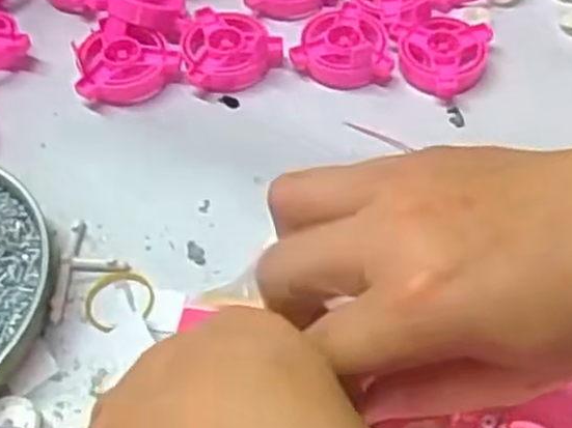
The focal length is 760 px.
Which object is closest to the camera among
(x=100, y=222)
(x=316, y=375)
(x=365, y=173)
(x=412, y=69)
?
(x=316, y=375)

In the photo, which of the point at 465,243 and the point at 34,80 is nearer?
the point at 465,243

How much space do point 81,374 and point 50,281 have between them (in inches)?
1.78

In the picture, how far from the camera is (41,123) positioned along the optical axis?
16.12 inches

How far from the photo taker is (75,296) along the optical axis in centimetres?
34.9

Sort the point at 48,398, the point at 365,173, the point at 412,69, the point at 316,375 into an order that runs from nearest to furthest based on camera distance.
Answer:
1. the point at 316,375
2. the point at 365,173
3. the point at 48,398
4. the point at 412,69

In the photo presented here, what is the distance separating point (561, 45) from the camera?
0.433 metres

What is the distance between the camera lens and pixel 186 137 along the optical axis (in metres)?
0.399

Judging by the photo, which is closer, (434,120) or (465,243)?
(465,243)

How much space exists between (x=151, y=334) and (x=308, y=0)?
21.3 cm

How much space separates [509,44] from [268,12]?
0.140 meters

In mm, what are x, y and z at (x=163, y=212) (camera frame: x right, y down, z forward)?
(-58, -1, 371)

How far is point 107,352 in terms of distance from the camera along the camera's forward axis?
334 millimetres

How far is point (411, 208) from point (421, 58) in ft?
0.698

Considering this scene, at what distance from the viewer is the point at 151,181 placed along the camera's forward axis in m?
0.383

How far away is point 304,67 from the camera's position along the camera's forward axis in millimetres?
414

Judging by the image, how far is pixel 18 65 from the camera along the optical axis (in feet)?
1.413

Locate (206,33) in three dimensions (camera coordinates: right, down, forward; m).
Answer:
(-0.043, -0.099, 0.421)

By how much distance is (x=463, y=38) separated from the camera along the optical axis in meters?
0.411

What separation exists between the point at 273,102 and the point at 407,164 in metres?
0.190

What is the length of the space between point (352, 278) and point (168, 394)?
6.2 centimetres

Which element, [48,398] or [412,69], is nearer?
[48,398]

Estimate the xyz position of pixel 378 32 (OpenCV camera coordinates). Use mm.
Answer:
(52, -101, 420)
